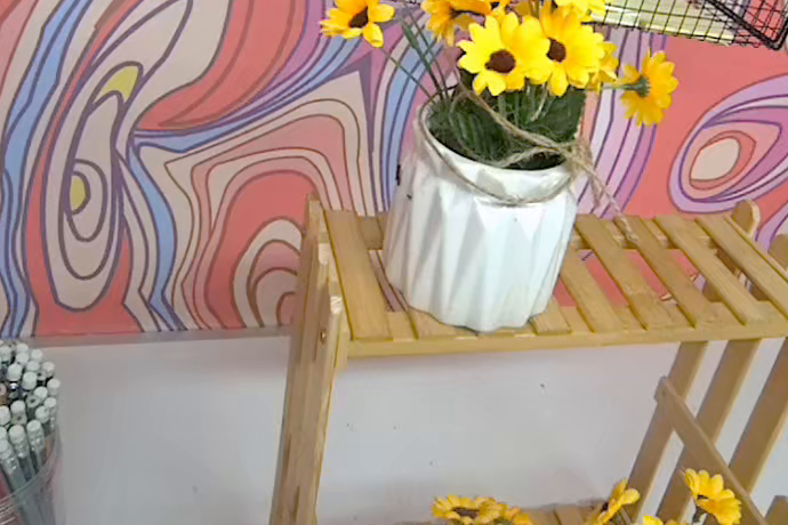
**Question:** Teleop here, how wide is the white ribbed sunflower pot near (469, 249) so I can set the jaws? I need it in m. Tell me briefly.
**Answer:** The real-world width of the white ribbed sunflower pot near (469, 249) is close to 0.084 meters.

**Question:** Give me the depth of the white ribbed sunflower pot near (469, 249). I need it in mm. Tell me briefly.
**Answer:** The camera is separated from the white ribbed sunflower pot near (469, 249) by 349 millimeters.

